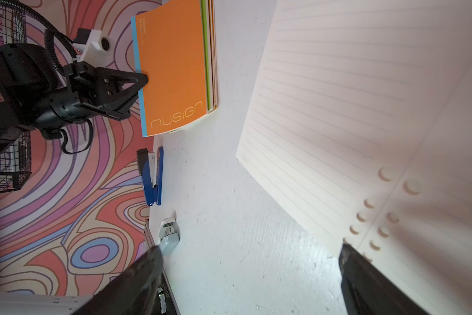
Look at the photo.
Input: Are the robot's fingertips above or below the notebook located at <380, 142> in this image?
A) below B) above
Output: A)
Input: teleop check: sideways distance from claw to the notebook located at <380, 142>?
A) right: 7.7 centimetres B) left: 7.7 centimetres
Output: A)
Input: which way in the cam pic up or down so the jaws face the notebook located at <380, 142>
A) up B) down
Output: A)
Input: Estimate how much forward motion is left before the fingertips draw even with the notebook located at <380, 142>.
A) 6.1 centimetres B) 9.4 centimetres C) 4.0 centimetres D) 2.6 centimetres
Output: C)
